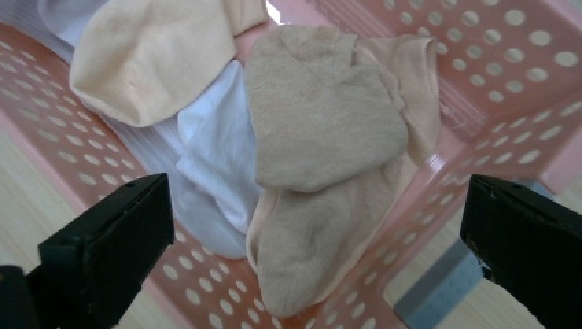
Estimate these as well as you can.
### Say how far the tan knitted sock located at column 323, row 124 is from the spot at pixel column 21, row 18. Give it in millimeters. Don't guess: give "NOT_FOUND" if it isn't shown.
201

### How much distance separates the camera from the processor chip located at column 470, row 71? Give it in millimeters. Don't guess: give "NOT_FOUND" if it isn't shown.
NOT_FOUND

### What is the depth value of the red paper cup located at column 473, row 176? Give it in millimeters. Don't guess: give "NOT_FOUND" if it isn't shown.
NOT_FOUND

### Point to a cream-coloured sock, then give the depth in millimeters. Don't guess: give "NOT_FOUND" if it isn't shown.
column 147, row 58, 194 mm

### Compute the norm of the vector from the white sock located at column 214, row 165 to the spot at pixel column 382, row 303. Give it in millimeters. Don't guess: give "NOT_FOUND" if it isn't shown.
114

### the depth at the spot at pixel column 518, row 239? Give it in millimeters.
68

